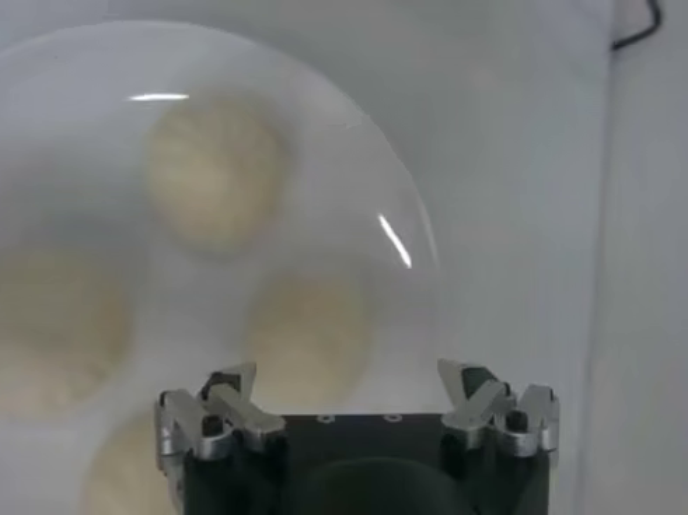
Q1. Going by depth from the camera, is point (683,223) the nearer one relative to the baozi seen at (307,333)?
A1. nope

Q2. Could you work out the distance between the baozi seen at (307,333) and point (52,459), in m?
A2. 0.150 metres

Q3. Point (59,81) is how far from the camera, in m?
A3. 0.220 metres

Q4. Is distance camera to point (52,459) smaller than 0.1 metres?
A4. nope

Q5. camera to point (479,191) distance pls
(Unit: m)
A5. 0.357 metres

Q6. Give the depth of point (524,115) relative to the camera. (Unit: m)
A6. 0.381 metres

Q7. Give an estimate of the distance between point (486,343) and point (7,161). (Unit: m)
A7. 0.325 metres

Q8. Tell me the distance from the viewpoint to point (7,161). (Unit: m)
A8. 0.215 metres

